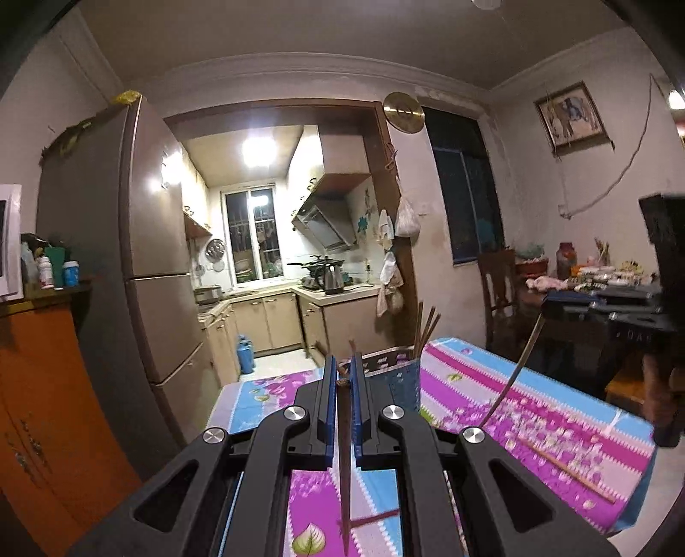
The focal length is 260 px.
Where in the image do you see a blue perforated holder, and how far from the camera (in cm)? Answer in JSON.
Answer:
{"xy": [403, 386], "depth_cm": 42.2}

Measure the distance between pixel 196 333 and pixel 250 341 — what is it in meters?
2.038

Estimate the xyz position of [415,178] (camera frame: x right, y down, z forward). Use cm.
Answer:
(50.5, -77.6, 164.3)

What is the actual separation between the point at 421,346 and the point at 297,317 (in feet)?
9.281

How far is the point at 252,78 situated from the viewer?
1.239 meters

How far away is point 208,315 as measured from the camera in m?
1.819

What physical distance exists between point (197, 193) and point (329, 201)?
145.5cm

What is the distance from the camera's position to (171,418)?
0.690m

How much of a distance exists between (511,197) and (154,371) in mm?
2824

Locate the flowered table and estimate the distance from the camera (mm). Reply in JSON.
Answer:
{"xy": [535, 399], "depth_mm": 401}

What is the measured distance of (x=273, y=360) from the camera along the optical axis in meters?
2.957

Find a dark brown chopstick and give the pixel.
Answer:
[345, 449]

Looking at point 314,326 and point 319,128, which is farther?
point 314,326

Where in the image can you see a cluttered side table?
(600,277)

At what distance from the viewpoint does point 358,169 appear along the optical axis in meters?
1.815

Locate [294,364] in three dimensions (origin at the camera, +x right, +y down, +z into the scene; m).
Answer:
(-0.515, 0.796, 2.796)

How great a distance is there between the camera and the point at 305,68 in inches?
51.75

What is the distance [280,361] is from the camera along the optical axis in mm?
2927

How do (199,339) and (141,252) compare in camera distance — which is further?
(199,339)

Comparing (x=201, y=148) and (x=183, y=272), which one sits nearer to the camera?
(x=183, y=272)

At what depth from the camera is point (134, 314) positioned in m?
0.643
